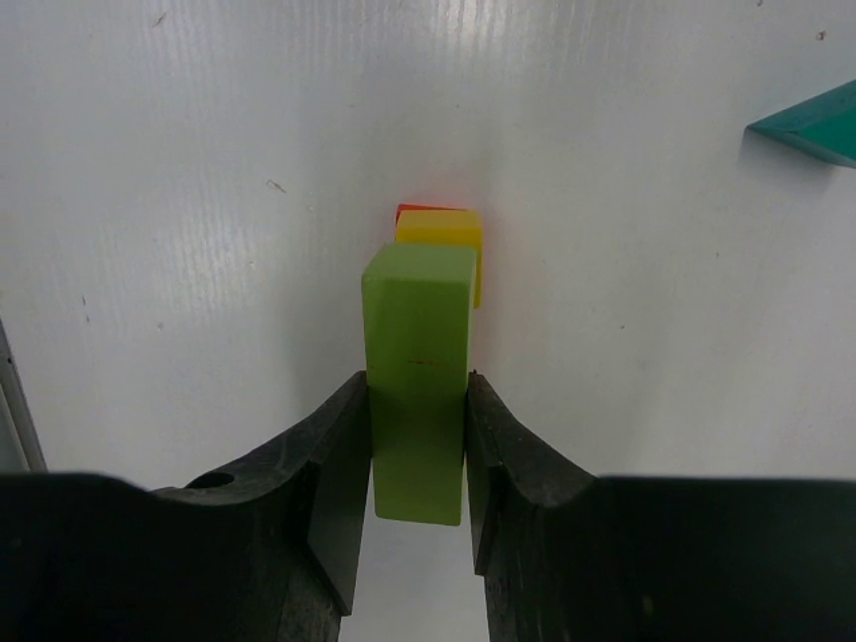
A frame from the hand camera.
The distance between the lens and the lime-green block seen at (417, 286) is 11.4 centimetres.
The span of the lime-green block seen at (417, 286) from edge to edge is 2.3 centimetres.
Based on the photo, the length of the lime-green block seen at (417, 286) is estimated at 7.6 centimetres.
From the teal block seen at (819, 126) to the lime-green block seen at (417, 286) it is 12.7 centimetres.
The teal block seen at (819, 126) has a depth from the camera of 14.8 centimetres.
